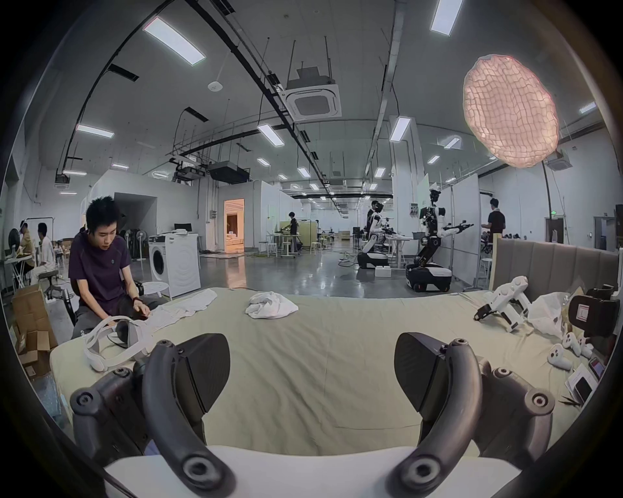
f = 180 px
- How much distance separates the camera from the surface at 235,184 in feet? Roughly is fine.
- 23ft
- From where this photo was taken, how far away is the surface at 380,192 in feet? Roughly is fine.
- 23ft
- Of the two, the surface at 249,92 and the surface at 340,221, which is closest to the camera?
- the surface at 249,92
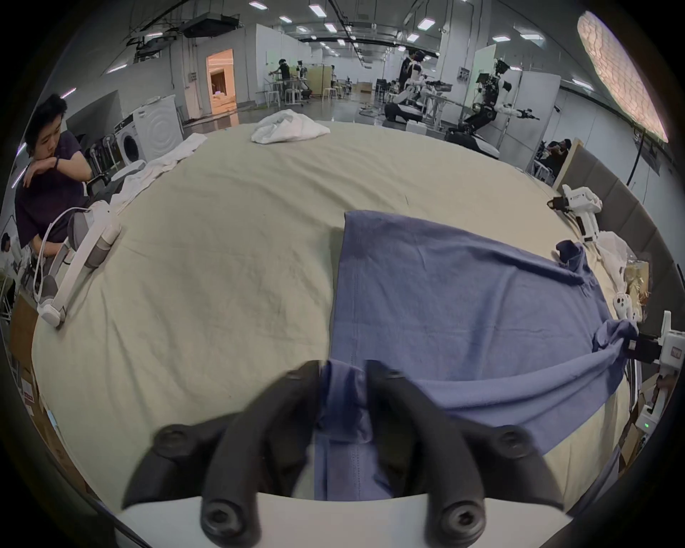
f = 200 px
- From where this photo was taken, how far away is the surface at 209,129 in feet? Roughly is fine.
- 9ft
- Of the two, the surface at 228,368 and the surface at 290,140, which is closest to the camera?
- the surface at 228,368
